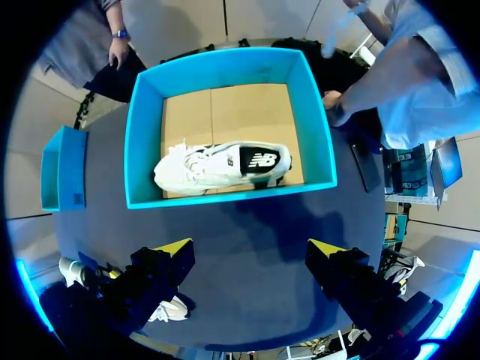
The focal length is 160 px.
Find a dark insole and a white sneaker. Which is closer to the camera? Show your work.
Dark insole: pixel (257, 160), depth: about 25.0 cm
White sneaker: pixel (192, 170), depth: about 27.5 cm
Comparison: 25.0 < 27.5
Closer to the camera: dark insole
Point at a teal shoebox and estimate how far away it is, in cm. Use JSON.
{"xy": [244, 65], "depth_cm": 28.9}
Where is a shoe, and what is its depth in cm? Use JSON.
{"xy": [175, 307], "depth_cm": 29.7}
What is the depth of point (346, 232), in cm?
38.1
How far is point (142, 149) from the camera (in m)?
0.27
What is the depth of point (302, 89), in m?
0.29
